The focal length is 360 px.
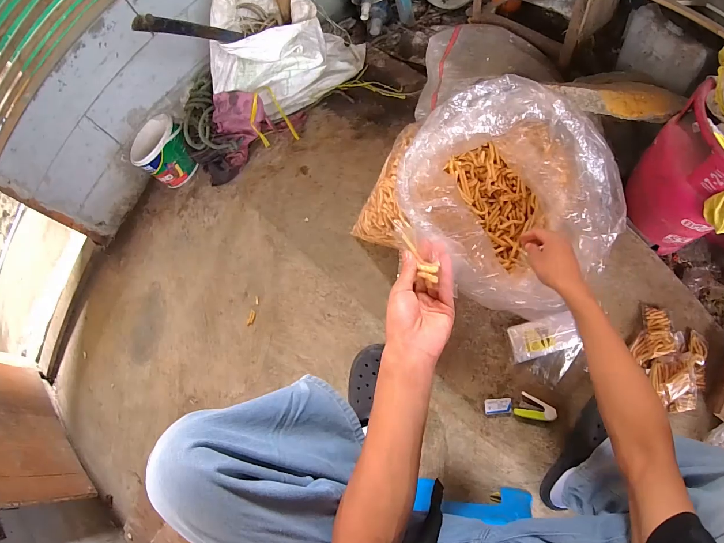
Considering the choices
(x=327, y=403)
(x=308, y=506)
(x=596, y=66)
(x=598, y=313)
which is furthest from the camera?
(x=596, y=66)

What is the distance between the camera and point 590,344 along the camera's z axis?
36.0cm

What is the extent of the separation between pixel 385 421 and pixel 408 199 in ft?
1.06

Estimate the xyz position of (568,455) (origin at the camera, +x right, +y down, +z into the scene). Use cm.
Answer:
(38.0, 35.5, 52.3)

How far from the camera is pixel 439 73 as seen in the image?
73.1 cm

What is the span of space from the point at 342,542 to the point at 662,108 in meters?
0.85

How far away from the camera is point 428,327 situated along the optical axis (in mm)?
365

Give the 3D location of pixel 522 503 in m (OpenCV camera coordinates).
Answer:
(0.294, 0.459, 0.529)

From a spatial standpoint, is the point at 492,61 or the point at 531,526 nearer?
the point at 531,526

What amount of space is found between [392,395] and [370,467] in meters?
0.08

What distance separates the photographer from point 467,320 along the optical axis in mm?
696

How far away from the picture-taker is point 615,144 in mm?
622

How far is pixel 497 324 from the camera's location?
68.4 centimetres

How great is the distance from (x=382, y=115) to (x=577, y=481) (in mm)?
948

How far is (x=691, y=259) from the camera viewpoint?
60.5 centimetres

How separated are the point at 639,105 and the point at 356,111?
70.9 cm

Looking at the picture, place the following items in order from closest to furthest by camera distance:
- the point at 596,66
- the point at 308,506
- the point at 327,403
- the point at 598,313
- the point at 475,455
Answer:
the point at 308,506 → the point at 598,313 → the point at 327,403 → the point at 475,455 → the point at 596,66

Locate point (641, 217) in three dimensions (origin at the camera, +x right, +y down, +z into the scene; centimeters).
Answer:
(61.7, -13.3, 60.5)

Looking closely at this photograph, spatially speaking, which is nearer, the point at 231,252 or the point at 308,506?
the point at 308,506

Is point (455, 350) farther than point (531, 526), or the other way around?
point (455, 350)

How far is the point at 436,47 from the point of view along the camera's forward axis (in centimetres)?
71.9

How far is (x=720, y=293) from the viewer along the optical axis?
550mm

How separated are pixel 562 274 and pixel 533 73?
542 millimetres
